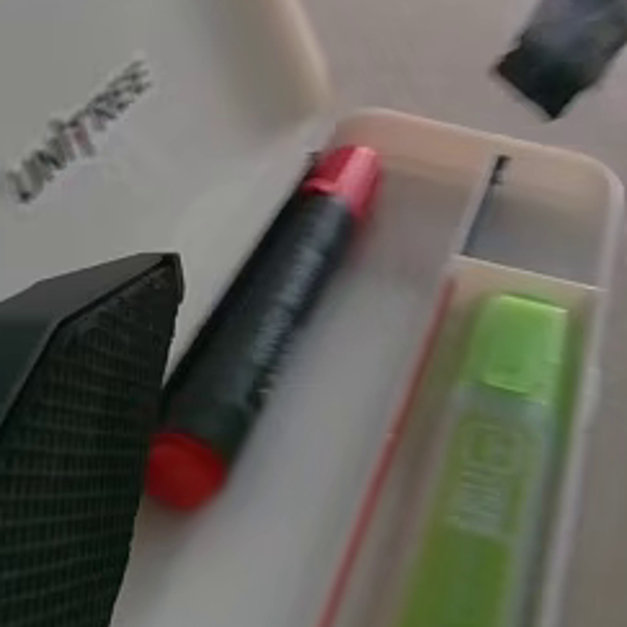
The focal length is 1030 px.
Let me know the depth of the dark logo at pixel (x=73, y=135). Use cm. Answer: 21.0
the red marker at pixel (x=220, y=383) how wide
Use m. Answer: 0.019
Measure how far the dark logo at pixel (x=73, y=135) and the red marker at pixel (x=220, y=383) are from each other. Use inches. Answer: 2.4
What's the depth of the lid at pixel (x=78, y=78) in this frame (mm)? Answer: 213
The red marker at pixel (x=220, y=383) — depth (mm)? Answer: 203
